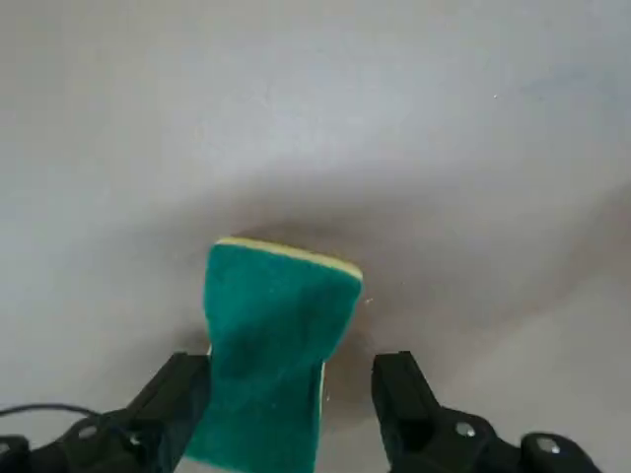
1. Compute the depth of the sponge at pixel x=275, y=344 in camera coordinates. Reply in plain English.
Approximately 17.4cm.
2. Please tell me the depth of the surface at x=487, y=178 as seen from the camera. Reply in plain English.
19.0cm from the camera.
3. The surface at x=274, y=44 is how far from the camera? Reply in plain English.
Estimated at 17.9cm.
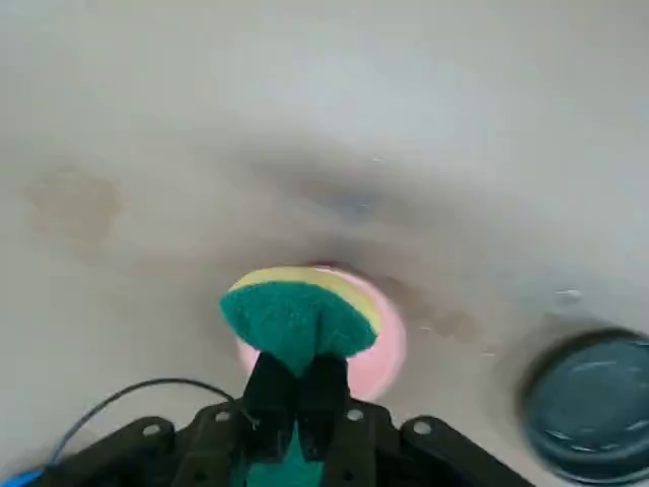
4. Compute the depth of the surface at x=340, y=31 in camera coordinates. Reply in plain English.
Approximately 31.4cm.
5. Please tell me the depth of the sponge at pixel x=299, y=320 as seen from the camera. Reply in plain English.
13.5cm from the camera.
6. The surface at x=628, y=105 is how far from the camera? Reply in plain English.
Estimated at 31.5cm.
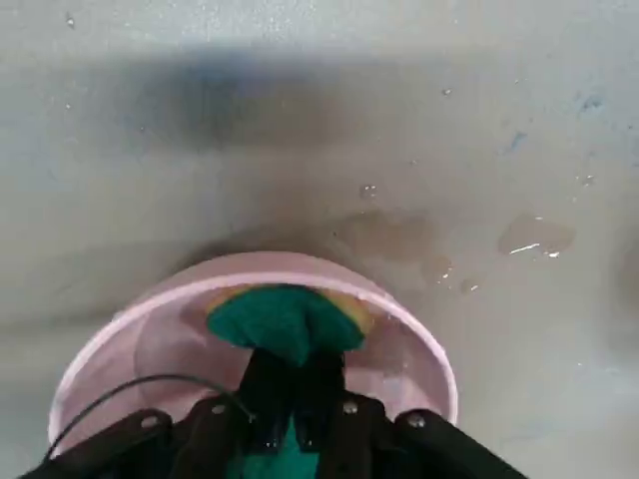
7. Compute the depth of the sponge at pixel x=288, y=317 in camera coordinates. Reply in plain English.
Approximately 13.8cm.
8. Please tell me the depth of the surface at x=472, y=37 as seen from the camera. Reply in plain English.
14.0cm from the camera.
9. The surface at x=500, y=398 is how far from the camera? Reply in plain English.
Estimated at 22.0cm.
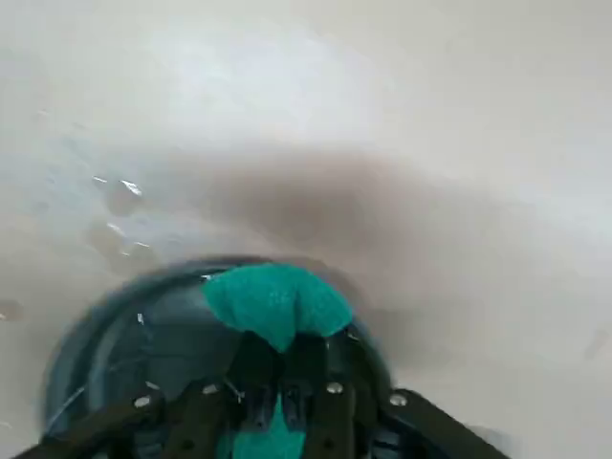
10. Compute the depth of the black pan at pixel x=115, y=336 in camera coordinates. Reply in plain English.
Approximately 19.0cm.
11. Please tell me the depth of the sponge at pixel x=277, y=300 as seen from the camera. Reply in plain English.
13.6cm from the camera.
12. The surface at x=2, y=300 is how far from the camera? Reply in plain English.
Estimated at 18.3cm.
